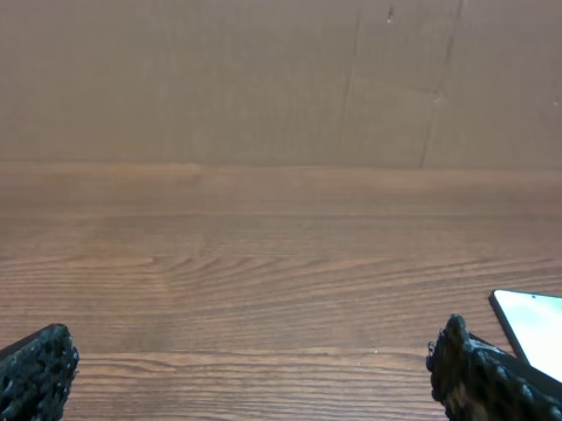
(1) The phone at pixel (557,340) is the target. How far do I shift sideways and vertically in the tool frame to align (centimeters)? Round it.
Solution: 24cm right / 16cm down
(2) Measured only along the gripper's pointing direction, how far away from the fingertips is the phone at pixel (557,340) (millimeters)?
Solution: 161mm
